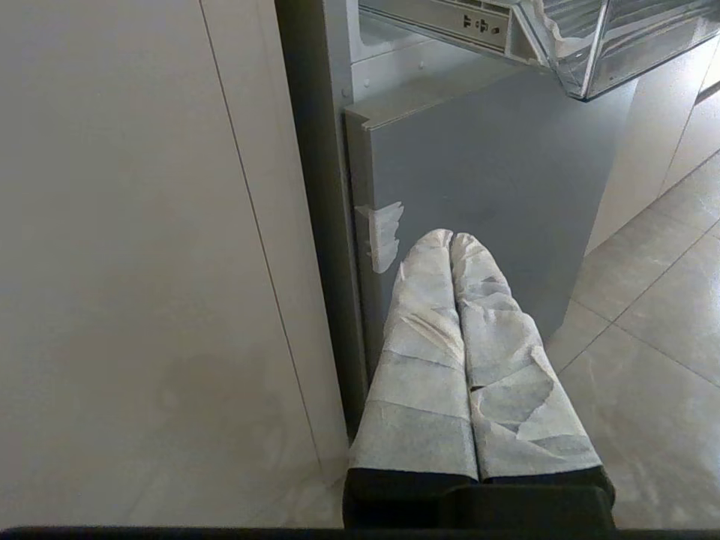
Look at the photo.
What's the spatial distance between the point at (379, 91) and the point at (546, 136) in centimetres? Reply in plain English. Estimated: 32.8 cm.
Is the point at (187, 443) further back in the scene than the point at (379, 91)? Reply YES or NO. YES.
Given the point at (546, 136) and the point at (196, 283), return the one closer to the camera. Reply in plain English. The point at (196, 283) is nearer the lens.
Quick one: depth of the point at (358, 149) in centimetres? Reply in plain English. About 56.3 cm.
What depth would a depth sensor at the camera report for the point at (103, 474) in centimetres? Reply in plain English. Around 66.1 cm.
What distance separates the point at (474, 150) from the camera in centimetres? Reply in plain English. 65.7 cm or so.
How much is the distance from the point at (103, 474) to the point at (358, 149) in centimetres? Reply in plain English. That's roughly 53.2 cm.
